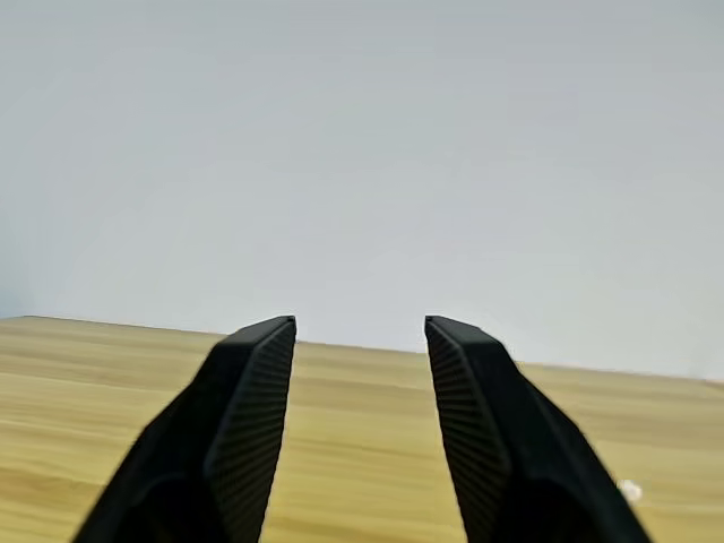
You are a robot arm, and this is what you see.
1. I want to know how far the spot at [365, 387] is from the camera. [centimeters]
It's 49.1 centimeters away.
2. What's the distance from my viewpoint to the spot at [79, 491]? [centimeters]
Depth: 24.6 centimeters.
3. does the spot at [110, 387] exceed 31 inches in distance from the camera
no
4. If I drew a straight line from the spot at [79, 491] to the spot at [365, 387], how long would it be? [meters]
About 0.323 meters apart.
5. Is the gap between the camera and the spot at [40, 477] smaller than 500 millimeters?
yes
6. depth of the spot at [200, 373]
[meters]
Somewhere near 0.067 meters.
